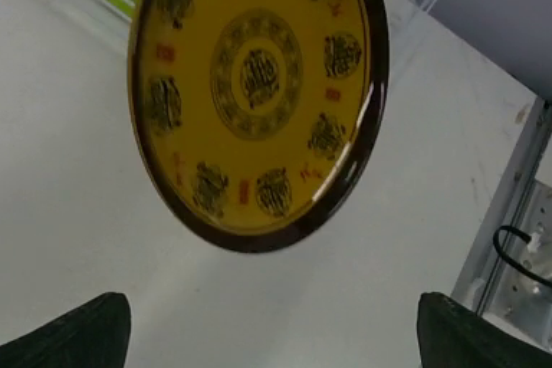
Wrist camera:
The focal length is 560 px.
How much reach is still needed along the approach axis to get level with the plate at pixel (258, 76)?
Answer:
About 5.2 inches.
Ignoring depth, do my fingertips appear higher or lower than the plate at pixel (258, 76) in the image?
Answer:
Lower.
